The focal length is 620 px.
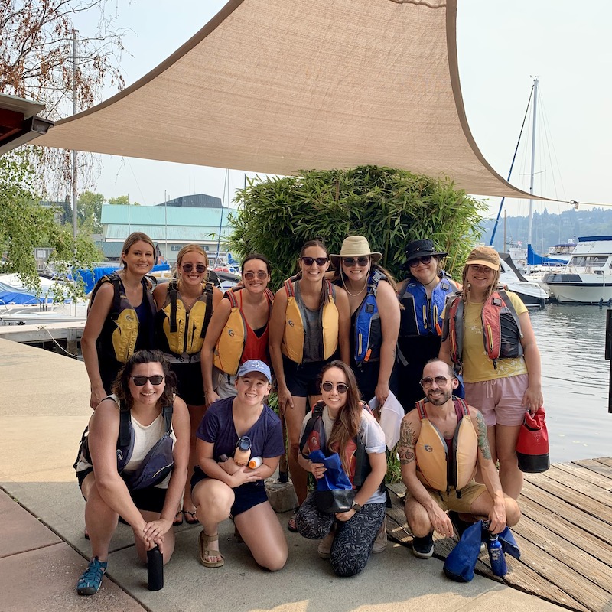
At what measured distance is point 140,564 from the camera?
328cm

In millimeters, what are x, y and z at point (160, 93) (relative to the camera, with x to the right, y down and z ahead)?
(-939, -1367, 4004)

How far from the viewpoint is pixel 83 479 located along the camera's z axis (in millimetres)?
3326

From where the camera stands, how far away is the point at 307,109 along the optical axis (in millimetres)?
4418

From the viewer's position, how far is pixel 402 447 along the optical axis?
3473 millimetres

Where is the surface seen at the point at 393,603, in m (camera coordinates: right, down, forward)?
(0.41, 1.40, 2.93)

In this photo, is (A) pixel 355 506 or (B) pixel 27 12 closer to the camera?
(A) pixel 355 506

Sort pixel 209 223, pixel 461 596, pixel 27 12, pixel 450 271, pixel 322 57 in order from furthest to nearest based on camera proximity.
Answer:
pixel 209 223 > pixel 27 12 > pixel 450 271 > pixel 322 57 > pixel 461 596

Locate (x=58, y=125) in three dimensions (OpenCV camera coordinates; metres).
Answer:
(-1.72, -1.25, 4.31)

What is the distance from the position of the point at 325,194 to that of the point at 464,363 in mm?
1545

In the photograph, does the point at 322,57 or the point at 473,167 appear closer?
the point at 322,57

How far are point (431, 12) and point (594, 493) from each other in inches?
137

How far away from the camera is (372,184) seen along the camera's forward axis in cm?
454

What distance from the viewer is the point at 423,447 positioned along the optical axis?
3443 mm

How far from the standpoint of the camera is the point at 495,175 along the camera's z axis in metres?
5.11

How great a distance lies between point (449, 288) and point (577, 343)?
18.5 m

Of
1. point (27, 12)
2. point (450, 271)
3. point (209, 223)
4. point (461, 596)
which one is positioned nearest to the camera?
point (461, 596)

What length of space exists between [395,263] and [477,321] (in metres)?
1.00

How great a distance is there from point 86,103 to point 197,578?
8.69 meters

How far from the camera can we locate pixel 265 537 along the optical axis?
3268mm

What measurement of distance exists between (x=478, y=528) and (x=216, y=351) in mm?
1768

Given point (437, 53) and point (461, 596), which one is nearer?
point (461, 596)

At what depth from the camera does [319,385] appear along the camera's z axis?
12.3 feet
